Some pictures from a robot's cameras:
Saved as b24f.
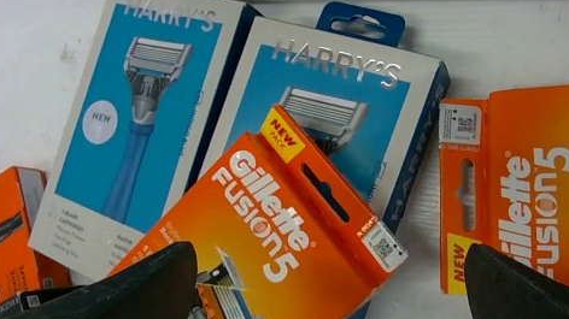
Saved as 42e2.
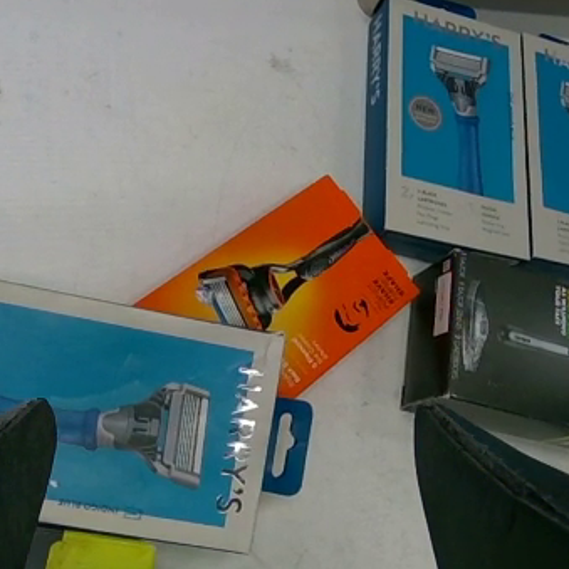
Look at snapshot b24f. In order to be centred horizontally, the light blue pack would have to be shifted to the right.
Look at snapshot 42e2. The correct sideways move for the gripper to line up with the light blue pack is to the right.
